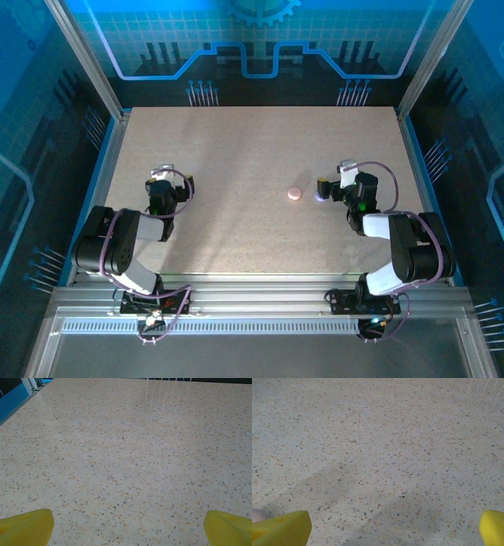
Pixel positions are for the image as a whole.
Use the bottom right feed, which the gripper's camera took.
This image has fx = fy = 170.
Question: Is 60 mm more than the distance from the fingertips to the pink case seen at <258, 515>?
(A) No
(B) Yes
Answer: A

